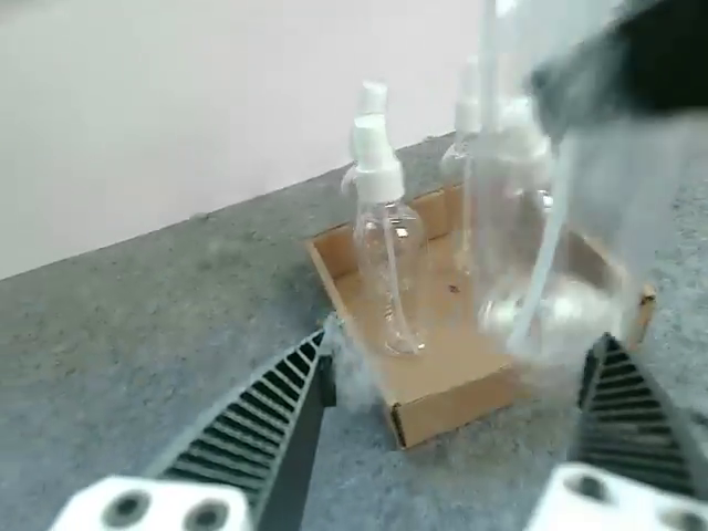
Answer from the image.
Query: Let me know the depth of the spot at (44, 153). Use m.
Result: 0.417 meters
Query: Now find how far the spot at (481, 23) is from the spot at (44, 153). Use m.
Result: 0.394 meters
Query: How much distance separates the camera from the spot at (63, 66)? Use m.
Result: 0.386 meters
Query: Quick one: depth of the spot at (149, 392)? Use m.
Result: 0.316 meters
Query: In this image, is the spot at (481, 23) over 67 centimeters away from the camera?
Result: no
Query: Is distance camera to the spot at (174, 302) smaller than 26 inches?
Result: yes
